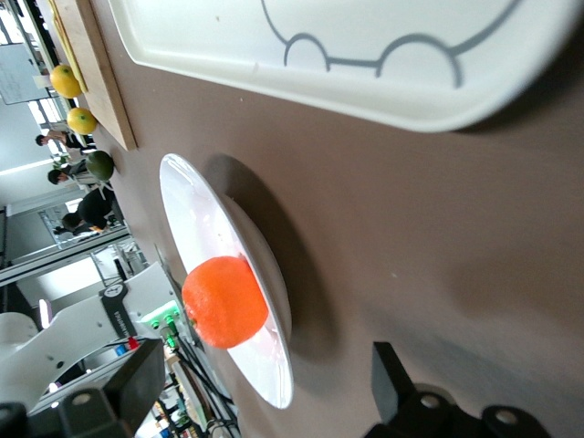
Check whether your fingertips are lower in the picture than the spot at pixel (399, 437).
no
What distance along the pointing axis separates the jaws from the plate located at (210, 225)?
about 17.1 cm
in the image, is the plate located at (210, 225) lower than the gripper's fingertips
no
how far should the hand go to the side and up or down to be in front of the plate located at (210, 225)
left: 6.6 cm, up: 3.5 cm
